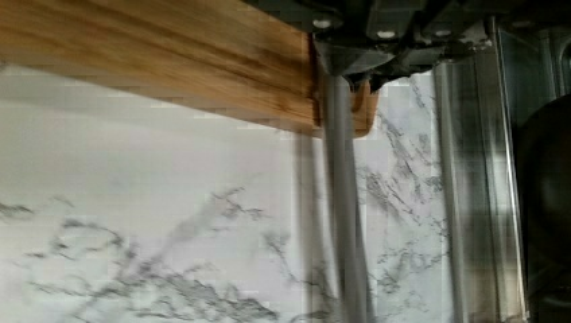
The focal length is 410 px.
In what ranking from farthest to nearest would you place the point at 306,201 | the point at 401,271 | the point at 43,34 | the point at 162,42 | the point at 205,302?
the point at 401,271
the point at 306,201
the point at 205,302
the point at 162,42
the point at 43,34

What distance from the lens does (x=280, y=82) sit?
210 mm

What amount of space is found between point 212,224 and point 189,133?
4.4 centimetres

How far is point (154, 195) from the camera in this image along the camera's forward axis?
0.585ft

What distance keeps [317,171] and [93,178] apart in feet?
0.421

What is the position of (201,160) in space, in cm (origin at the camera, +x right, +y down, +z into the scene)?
(-4.3, 0.2, 19.6)

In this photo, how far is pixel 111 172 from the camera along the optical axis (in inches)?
6.54

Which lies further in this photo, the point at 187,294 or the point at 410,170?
the point at 410,170

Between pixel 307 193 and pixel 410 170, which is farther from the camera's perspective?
pixel 410 170

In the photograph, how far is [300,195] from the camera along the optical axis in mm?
239

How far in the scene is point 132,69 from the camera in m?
0.158

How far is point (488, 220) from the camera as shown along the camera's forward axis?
34.5 cm

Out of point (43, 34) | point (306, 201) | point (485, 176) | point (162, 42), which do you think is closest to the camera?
point (43, 34)

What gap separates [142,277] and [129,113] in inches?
2.68

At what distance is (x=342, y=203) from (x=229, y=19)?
10.6 centimetres

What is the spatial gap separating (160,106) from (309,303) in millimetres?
135

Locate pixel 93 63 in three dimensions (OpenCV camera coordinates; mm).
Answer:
(-71, -33, 149)

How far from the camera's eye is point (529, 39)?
17.91 inches

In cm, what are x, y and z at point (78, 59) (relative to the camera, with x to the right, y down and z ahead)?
(-7.4, -3.4, 14.6)

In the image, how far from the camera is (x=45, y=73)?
5.99 inches

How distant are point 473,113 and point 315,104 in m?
0.189

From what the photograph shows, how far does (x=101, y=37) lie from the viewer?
0.497 feet

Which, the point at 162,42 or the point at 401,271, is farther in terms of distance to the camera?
the point at 401,271
